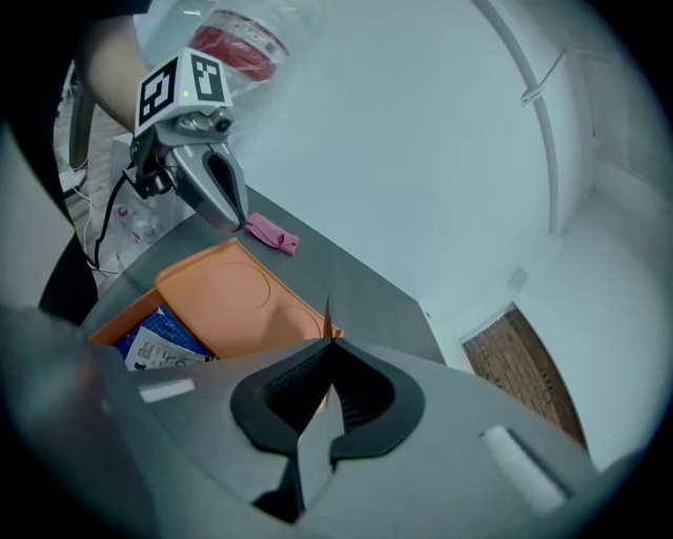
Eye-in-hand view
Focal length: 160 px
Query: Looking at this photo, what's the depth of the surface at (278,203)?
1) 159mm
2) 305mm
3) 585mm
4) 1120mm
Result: 3
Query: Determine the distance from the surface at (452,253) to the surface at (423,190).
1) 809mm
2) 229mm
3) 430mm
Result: 3
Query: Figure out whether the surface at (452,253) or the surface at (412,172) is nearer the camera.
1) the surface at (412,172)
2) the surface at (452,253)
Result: 1
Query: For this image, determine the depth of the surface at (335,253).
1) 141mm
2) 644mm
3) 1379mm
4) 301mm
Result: 2
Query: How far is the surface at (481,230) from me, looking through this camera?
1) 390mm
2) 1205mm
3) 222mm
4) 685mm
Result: 4
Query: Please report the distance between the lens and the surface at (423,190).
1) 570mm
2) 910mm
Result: 1
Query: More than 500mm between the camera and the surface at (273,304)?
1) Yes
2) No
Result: 2
